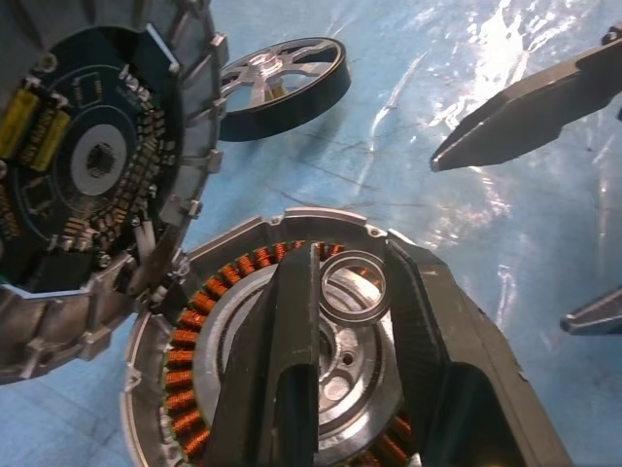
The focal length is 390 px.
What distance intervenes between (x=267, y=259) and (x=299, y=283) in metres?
0.06

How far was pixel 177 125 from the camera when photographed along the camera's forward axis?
98 mm

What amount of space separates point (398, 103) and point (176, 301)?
165 mm

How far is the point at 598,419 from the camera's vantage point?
0.12 metres

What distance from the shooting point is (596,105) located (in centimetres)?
12.9

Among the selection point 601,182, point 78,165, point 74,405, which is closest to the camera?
point 78,165

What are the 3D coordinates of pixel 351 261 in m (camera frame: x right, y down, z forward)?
(0.013, 0.008, 0.125)

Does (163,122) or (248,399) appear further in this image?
(163,122)

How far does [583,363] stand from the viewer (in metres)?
0.13

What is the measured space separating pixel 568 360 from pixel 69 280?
150mm

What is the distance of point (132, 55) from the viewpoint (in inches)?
3.12

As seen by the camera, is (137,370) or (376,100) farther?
(376,100)

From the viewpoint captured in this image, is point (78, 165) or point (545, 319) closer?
point (78, 165)

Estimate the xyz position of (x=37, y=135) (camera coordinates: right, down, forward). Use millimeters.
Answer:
(-48, -18, 66)

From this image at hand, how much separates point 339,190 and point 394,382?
10.0 cm

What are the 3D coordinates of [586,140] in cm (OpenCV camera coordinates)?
(13.8, -4.8, 19.1)

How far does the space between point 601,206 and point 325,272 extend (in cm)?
13.3

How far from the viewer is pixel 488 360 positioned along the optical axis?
0.201ft

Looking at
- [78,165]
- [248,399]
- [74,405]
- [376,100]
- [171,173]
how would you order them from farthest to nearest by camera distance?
[376,100] → [74,405] → [171,173] → [78,165] → [248,399]

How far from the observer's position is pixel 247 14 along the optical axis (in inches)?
11.62

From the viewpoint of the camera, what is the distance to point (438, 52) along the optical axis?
0.25 meters

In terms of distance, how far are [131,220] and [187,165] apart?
21 millimetres

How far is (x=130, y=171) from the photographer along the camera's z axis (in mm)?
92
